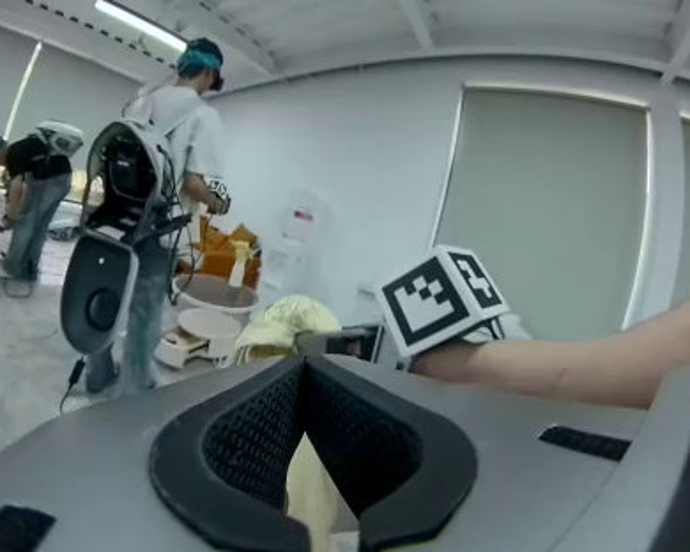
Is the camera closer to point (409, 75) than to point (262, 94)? yes
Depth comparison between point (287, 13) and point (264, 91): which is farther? point (264, 91)
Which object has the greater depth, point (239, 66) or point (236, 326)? point (239, 66)
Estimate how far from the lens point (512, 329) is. 4.7 feet
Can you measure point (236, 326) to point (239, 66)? 10.9 feet
